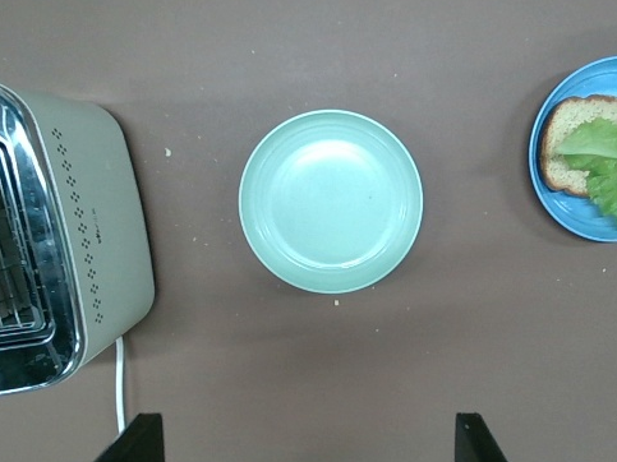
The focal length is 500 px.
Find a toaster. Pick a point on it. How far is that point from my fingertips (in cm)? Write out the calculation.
Where the fingertips would meet: pixel (311, 423), depth ≈ 16.4 cm
Toaster: pixel (36, 198), depth ≈ 37.3 cm
Forward = object depth - fingertip depth = 37.3 - 16.4 = 20.9 cm
Right of the fingertips ≈ -22.2 cm
Down from the fingertips ≈ -9.1 cm
Total distance = √(forward² + right² + down²) = √(20.9² + (-22.2)² + (-9.1)²) = 31.8 cm
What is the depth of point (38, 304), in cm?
38.7
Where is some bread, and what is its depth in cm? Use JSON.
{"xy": [575, 110], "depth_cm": 52.3}
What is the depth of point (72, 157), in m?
0.413
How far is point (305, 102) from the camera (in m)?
0.541
